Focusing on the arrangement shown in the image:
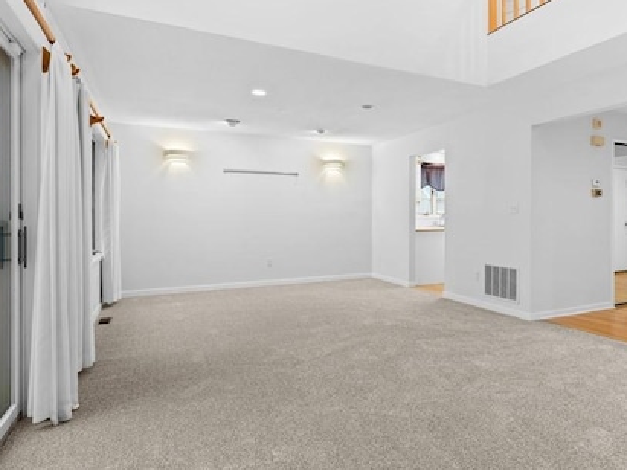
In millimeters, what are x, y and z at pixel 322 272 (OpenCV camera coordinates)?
(203, 625, 7532)

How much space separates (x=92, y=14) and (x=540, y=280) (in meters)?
4.54

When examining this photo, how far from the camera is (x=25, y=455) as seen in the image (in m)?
2.30

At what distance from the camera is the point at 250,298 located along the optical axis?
6.11m

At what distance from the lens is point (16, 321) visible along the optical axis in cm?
266

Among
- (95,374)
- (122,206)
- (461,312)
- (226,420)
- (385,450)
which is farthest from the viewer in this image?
(122,206)

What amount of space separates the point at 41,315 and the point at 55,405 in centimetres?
49

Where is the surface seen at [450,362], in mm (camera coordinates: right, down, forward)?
(1043, 955, 3200)

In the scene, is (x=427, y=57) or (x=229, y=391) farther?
(x=427, y=57)

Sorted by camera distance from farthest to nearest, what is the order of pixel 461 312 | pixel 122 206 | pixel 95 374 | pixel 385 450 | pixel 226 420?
1. pixel 122 206
2. pixel 461 312
3. pixel 95 374
4. pixel 226 420
5. pixel 385 450

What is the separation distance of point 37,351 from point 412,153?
5.36m

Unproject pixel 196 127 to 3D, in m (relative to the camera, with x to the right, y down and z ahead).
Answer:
(-1.65, -1.58, 6.70)

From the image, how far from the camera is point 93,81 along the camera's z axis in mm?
4643

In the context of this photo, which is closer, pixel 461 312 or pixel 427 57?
pixel 427 57

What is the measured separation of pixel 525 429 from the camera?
2.13 m

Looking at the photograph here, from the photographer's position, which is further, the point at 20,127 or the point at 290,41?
the point at 290,41

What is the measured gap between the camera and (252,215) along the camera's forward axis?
7119 mm

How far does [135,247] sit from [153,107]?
206cm

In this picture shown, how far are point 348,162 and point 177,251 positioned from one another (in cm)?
308

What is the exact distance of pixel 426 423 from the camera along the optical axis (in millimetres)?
2276

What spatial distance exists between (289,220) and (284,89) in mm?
2988

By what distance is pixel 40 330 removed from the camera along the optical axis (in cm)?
257

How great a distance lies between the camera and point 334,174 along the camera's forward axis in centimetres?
750
